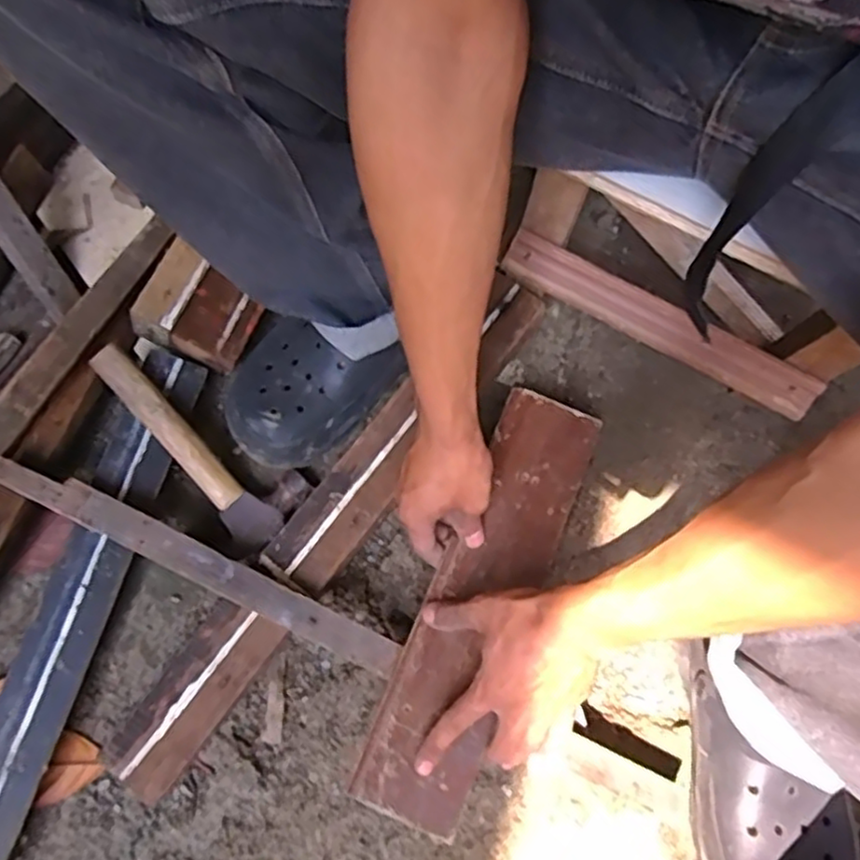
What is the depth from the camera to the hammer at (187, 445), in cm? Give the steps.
Opposite edges: (94, 356), (271, 539)
Physical span across the line of sight ~ 22.1 cm
Span in pixels = sqrt((271 - 94)**2 + (539 - 356)**2) = 255 px
Focal length ~ 700 px
Distance = focal length * physical span / span in pixels = 700 * 22.1 / 255 = 60.7 cm
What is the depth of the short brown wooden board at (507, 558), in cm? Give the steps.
Opposite edges: (562, 403), (396, 821)
Physical span across the line of sight ~ 36.0 cm
Span in pixels = sqrt((562 - 396)**2 + (821 - 403)**2) = 450 px
Distance = focal length * physical span / span in pixels = 700 * 36.0 / 450 = 56.0 cm
